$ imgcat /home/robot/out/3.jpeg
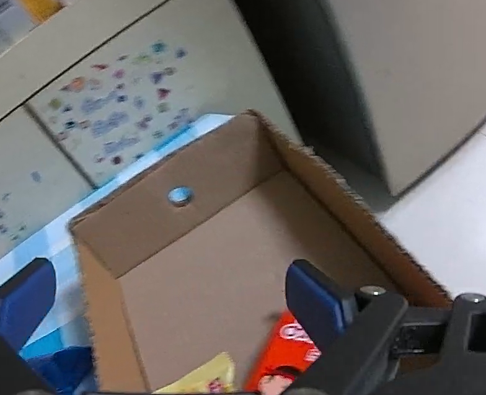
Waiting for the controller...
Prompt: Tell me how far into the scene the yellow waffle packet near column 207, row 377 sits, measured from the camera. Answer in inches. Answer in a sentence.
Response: The range from the camera to the yellow waffle packet near column 207, row 377 is 11.5 in.

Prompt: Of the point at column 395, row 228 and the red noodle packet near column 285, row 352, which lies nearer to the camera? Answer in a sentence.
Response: Comparing the point at column 395, row 228 with the red noodle packet near column 285, row 352, the nearer to the camera is the red noodle packet near column 285, row 352.

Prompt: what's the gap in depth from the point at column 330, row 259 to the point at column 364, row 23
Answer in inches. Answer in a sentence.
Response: Along the depth axis, the point at column 364, row 23 lies beyond the point at column 330, row 259 by 6.1 in.

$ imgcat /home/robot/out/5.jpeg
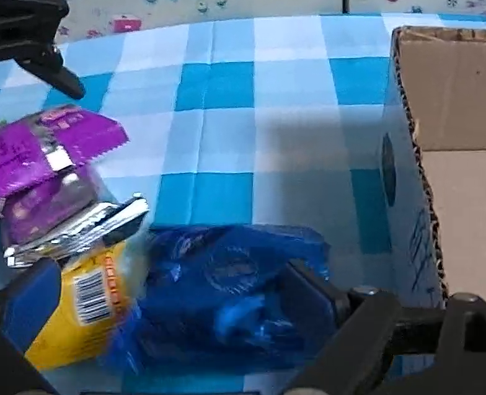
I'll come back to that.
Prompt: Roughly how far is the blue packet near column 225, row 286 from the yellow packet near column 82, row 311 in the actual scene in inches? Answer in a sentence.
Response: A straight line from the blue packet near column 225, row 286 to the yellow packet near column 82, row 311 would be 2.7 in long.

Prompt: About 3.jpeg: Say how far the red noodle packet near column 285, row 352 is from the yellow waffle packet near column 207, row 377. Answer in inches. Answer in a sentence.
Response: Going straight from the red noodle packet near column 285, row 352 to the yellow waffle packet near column 207, row 377 covers 2.7 in.

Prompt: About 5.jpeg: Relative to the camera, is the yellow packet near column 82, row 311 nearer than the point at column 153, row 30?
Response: yes

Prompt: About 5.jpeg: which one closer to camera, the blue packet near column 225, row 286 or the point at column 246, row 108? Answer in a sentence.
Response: For the blue packet near column 225, row 286 versus the point at column 246, row 108, closer to the camera is the blue packet near column 225, row 286.

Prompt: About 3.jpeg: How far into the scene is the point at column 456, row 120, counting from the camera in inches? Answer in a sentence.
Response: The scene depth at the point at column 456, row 120 is 25.2 in.

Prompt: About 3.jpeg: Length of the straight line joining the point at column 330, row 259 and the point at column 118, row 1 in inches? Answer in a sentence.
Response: distance from the point at column 330, row 259 to the point at column 118, row 1 is roughly 13.2 in

